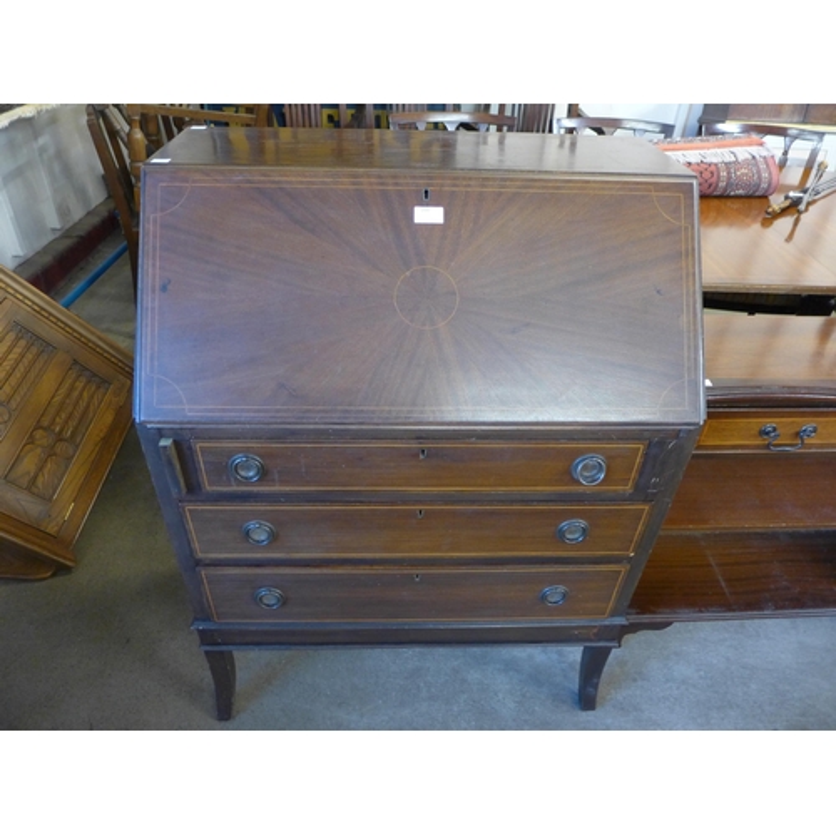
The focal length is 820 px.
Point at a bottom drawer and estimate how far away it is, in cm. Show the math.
Location: (412, 596)
Endpoints: (208, 596), (616, 592)
Span in pixels = √((616 − 208)² + (596 − 592)²) = 408 px
Real span ≈ 66.1 cm
Distance = focal length × real span ÷ span in pixels = 820 × 66.1 ÷ 408 = 132.8 cm
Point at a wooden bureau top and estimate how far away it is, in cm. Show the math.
Location: (417, 280)
Endpoints: (141, 275), (698, 285)
Span in pixels = √((698 − 141)² + (285 − 275)²) = 557 px
Real span ≈ 75.9 cm
Distance = focal length × real span ÷ span in pixels = 820 × 75.9 ÷ 557 = 111.7 cm
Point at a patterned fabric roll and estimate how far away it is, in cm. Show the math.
Location: (726, 164)
Endpoints: (657, 146), (778, 178)
Span in pixels = √((778 − 657)² + (178 − 146)²) = 125 px
Real span ≈ 27.6 cm
Distance = focal length × real span ÷ span in pixels = 820 × 27.6 ÷ 125 = 181.1 cm
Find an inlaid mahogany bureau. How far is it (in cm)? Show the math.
Location: (415, 380)
Endpoints: (139, 425), (701, 335)
Span in pixels = √((701 − 139)² + (425 − 335)²) = 569 px
Real span ≈ 78.1 cm
Distance = focal length × real span ÷ span in pixels = 820 × 78.1 ÷ 569 = 112.6 cm
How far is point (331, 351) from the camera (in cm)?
110.8
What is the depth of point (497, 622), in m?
1.38
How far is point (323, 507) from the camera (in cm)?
120.3
